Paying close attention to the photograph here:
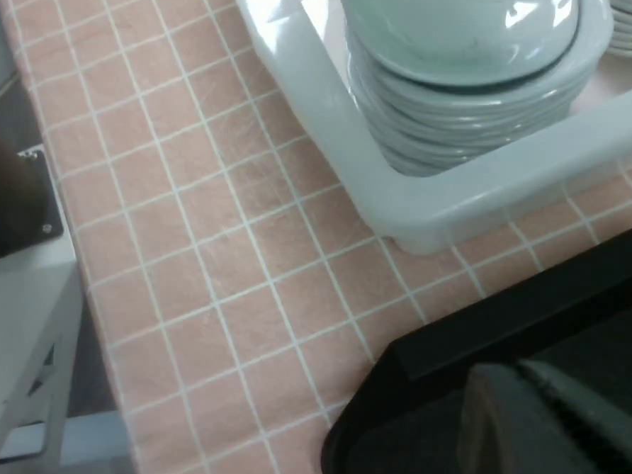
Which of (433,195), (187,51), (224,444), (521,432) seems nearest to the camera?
(521,432)

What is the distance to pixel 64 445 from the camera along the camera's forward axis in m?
0.61

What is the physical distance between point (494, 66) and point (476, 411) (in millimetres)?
251

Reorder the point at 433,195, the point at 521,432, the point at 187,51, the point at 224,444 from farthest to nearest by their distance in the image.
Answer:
the point at 187,51, the point at 224,444, the point at 433,195, the point at 521,432

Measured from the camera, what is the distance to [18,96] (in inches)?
22.08

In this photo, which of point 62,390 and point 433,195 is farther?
point 62,390

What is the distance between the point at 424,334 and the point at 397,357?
0.02 meters

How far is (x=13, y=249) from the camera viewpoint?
47.8cm

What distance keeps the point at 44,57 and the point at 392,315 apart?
1.213ft

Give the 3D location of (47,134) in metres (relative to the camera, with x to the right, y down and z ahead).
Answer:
(-0.217, -0.083, 0.510)

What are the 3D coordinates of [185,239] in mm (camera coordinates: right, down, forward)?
(-94, 2, 459)

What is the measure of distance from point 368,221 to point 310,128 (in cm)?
5.6

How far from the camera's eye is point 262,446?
39.6cm

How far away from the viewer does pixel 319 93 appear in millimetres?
318

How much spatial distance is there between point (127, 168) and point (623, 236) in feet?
1.13

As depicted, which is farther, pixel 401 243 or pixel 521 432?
pixel 401 243

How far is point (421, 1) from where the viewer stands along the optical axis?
1.040ft

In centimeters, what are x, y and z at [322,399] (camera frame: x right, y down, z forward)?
(0.4, 10.2, 40.2)

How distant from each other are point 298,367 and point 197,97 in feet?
0.76

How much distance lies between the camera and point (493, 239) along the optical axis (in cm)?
43.0

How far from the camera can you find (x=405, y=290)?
0.42m

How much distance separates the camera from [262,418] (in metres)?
0.40

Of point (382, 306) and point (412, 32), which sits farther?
point (382, 306)
